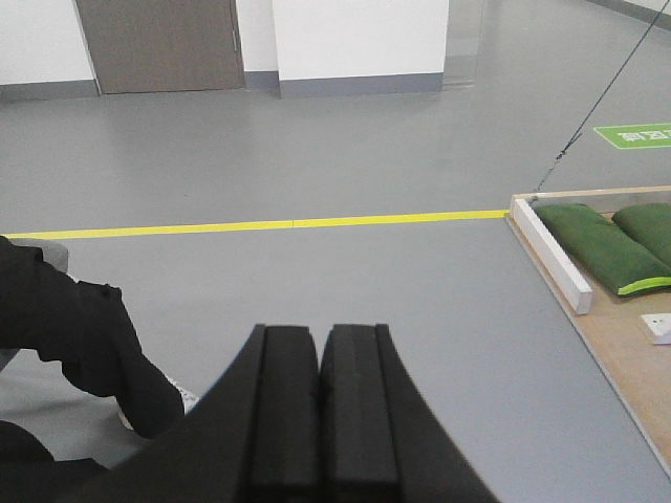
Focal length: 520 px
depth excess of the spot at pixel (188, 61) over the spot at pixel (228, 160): 0.83 m.
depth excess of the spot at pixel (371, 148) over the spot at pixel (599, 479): 1.41 m.
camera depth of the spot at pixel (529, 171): 2.13 m.
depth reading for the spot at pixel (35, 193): 2.23 m.
